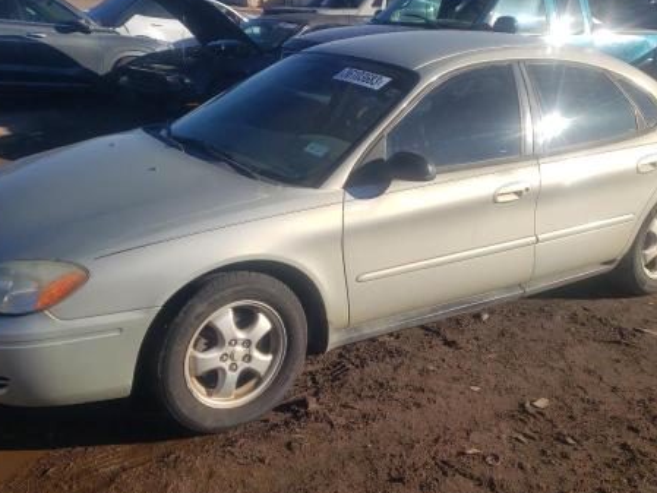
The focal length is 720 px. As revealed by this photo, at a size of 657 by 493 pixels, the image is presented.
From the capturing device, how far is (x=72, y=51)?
9.57 meters

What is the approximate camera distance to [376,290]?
3362 mm

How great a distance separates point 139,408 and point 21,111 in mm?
7592

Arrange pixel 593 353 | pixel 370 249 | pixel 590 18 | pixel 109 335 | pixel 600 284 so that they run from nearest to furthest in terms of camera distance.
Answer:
pixel 109 335 < pixel 370 249 < pixel 593 353 < pixel 600 284 < pixel 590 18

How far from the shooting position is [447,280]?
3.59 meters

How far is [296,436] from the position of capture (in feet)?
10.1

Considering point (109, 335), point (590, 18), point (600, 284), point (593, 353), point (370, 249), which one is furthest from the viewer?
point (590, 18)

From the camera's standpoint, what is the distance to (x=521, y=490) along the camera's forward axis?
281 cm

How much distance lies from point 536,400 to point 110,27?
9207 mm

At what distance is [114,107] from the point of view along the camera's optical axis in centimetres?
999

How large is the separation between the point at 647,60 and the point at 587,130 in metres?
6.72

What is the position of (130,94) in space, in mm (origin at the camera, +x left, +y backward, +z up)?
(2589, -9371, 1994)

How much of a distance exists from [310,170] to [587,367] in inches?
70.4

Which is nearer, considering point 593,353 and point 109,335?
point 109,335

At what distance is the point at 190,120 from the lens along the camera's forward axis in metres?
4.04

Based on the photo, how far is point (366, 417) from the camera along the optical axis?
324 centimetres

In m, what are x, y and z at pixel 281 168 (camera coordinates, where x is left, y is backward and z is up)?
(0.22, -3.36, 0.36)

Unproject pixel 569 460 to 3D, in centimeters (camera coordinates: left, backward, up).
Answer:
(-99, -302, -88)

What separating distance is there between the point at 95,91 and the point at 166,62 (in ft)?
4.99

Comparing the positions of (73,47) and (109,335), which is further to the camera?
(73,47)

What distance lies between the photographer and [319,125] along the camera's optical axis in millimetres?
3572

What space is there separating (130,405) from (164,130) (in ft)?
5.24

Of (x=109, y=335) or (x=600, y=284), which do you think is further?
(x=600, y=284)
